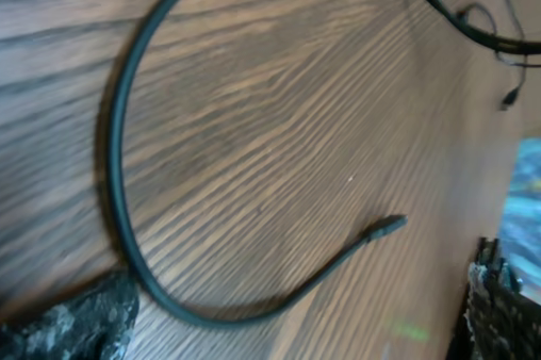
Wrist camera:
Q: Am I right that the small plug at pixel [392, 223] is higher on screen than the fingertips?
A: yes
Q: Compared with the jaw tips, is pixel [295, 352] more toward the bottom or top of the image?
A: bottom
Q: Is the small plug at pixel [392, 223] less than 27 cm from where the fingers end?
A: yes
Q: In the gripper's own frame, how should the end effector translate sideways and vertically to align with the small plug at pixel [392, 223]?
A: right: 5.6 cm, then down: 5.9 cm
